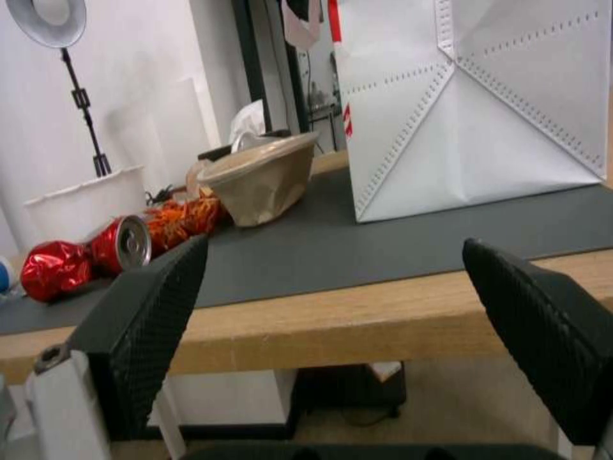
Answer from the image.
What is the depth value of point x=177, y=410?
Answer:
47.1 inches
How much distance lies between point x=108, y=20 and point x=129, y=23, point to point?
Answer:
2.5 inches
Quick one: point x=586, y=192 or point x=412, y=306, which is farther out from the camera?
Answer:
Point x=586, y=192
What depth would a depth sensor at the camera report for point x=111, y=243?
Answer:
12.9 inches
camera to point x=287, y=410 longer than camera to point x=108, y=20?
Answer:
Yes
Depth of point x=129, y=23 from the viewer?
Answer:
32.7 inches
What's the spatial distance between point x=111, y=243 and point x=412, y=306?
Answer:
12.2 inches
